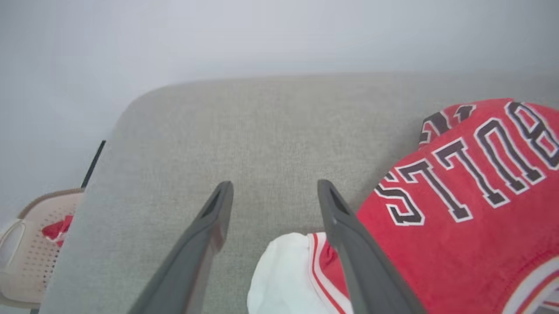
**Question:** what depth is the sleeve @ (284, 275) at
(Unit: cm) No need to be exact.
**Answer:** Maybe 18 cm.

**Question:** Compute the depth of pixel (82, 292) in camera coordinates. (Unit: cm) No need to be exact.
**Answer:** Depth: 20 cm.

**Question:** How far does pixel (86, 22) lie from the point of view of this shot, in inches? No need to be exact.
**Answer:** About 15 in from the camera.

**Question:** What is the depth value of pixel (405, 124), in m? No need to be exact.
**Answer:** Maybe 0.28 m.

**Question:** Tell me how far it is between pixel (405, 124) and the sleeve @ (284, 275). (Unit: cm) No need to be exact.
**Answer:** 23 cm

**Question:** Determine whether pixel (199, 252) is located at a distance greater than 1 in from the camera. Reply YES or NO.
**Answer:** YES

